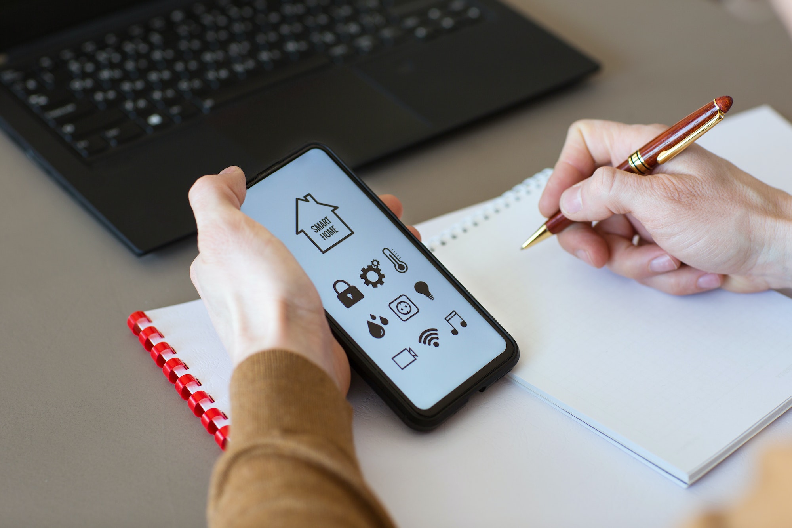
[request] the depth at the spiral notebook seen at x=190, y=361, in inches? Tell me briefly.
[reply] Along the camera's viewing axis, the spiral notebook seen at x=190, y=361 is 20.5 in out.
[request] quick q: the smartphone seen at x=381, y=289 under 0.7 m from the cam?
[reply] Yes
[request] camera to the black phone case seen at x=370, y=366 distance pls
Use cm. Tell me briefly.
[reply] The depth of the black phone case seen at x=370, y=366 is 49.6 cm.
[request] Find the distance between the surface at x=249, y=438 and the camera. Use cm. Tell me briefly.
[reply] Relative to the camera, the surface at x=249, y=438 sits at a depth of 42.8 cm.
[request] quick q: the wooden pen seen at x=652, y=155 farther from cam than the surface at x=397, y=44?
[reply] No
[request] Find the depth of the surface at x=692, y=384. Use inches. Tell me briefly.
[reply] The surface at x=692, y=384 is at a depth of 20.2 in.
